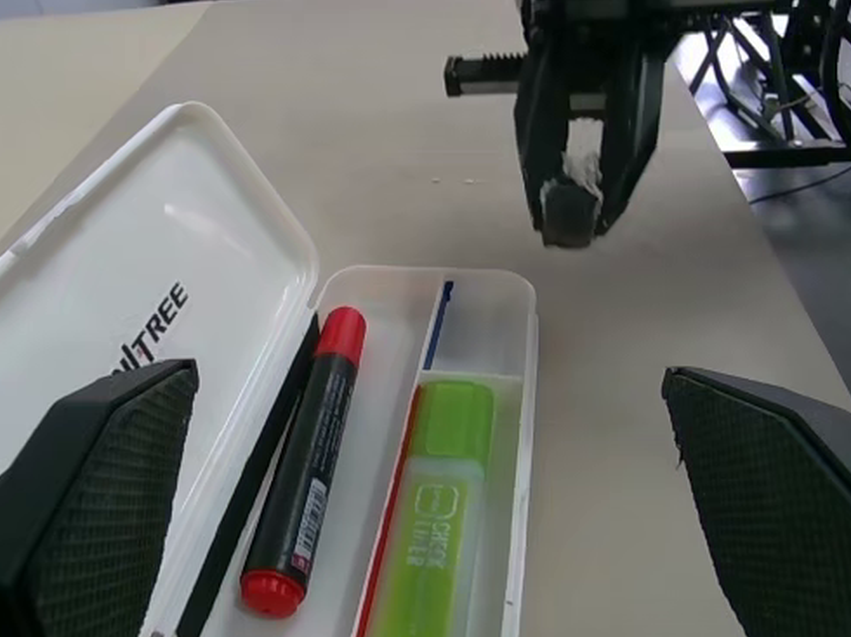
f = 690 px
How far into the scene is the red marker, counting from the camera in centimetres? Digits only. 19.4
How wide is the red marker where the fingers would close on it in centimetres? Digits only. 1.6
